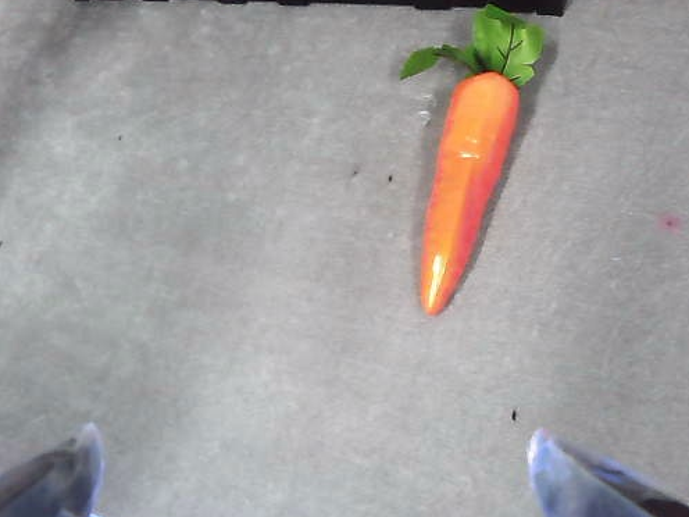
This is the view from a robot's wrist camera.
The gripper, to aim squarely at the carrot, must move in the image up.
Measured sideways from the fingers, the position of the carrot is 9.0 cm to the right.
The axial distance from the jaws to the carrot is 24.9 cm.
